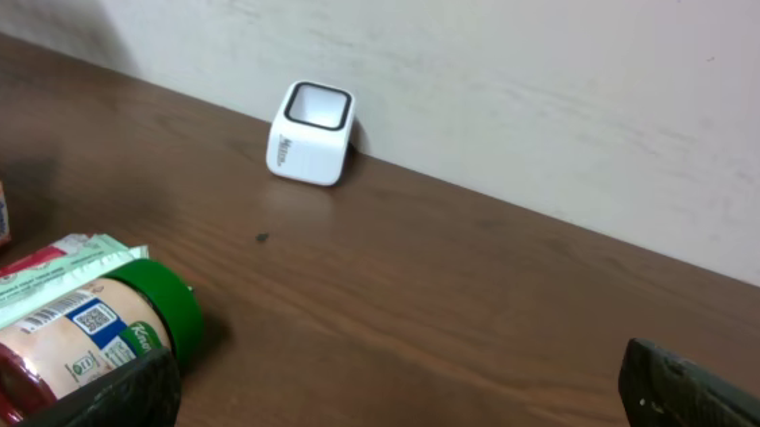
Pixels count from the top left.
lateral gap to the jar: Left by 5.3 in
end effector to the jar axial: 4.3 in
